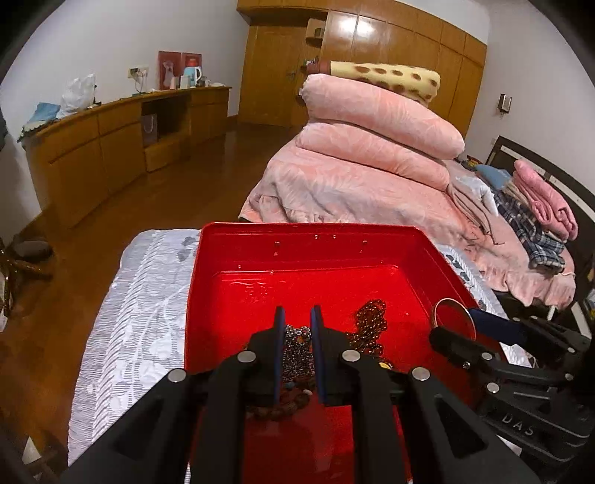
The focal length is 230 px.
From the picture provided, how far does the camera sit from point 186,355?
108 millimetres

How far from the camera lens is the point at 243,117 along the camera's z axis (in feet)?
10.687

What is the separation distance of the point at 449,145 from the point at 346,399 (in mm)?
923

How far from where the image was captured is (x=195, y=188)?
137.0 centimetres

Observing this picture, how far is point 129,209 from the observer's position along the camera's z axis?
1.082 m

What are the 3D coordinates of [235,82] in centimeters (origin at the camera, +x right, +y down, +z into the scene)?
(-97.0, -266.4, 272.9)

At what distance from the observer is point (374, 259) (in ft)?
0.920

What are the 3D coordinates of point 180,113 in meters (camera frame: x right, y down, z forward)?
(-1.042, -1.250, 1.559)

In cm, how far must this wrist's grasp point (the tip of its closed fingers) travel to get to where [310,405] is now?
9.0

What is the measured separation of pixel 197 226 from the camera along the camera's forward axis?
1100mm

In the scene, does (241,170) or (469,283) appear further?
(241,170)

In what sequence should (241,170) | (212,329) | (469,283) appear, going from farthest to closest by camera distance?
(241,170) → (469,283) → (212,329)

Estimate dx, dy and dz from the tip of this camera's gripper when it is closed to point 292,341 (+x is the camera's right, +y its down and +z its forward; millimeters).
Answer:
(-4, 42, 60)

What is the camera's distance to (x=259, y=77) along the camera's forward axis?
2.772 meters

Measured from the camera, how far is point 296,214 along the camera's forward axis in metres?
0.674

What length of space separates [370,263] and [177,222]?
1103 millimetres

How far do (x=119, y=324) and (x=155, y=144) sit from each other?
1.743m

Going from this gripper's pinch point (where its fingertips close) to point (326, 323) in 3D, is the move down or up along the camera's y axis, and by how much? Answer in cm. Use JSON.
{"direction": "down", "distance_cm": 3.4}

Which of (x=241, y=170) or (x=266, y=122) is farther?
(x=266, y=122)

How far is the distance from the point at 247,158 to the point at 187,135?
606 millimetres

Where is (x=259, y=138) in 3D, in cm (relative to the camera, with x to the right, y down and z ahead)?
(-45.5, -138.9, 248.2)

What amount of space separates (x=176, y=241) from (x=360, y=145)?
0.703 metres

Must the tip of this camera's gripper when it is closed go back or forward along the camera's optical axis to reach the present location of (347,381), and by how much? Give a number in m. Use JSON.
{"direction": "back", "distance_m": 0.061}

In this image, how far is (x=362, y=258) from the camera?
27.5 cm

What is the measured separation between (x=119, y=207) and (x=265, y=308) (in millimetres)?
1405

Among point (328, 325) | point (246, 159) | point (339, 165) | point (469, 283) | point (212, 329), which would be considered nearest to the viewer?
point (212, 329)

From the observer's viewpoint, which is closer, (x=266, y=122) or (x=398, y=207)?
(x=398, y=207)
